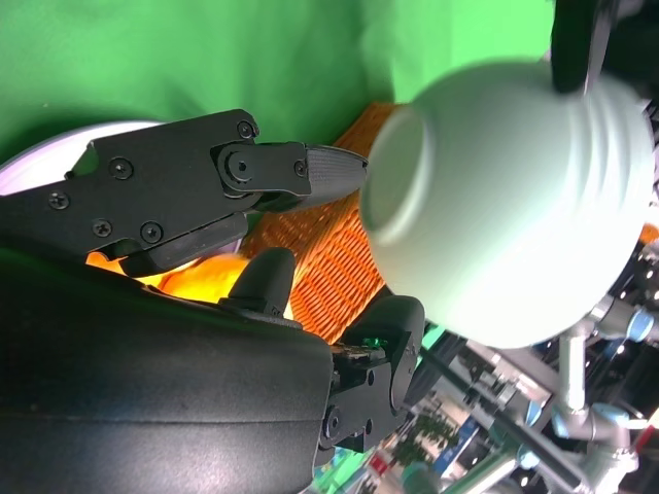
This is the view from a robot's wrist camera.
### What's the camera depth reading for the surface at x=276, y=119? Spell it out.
thirty-three centimetres

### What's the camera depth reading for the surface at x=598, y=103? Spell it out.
nineteen centimetres

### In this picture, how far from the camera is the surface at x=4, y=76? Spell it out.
nineteen centimetres

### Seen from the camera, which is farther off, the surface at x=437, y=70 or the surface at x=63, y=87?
the surface at x=437, y=70

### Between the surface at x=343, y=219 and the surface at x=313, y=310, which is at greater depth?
the surface at x=313, y=310

